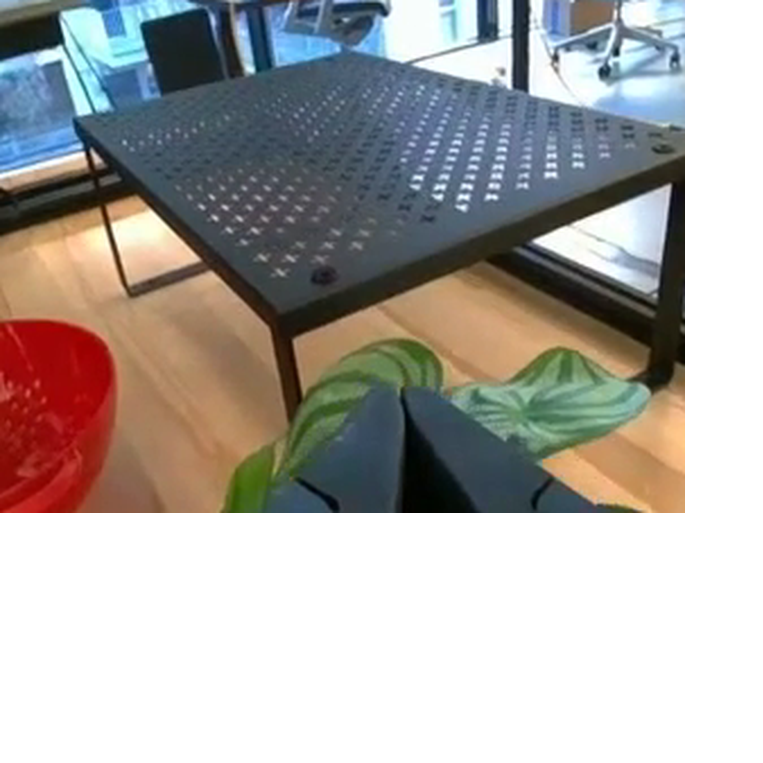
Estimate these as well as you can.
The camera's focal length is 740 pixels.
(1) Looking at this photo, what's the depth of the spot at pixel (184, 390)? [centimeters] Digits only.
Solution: 43.3
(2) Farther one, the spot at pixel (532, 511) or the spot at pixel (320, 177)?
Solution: spot at pixel (320, 177)
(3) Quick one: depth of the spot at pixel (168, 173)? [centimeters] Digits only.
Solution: 36.7
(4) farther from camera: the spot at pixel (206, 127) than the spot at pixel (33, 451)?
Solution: yes
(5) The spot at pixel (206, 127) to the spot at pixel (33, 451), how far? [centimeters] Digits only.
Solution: 20.0
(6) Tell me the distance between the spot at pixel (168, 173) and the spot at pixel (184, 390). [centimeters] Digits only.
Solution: 13.8
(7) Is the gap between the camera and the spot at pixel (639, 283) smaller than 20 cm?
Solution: no
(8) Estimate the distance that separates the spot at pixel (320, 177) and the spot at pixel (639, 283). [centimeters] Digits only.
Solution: 22.1
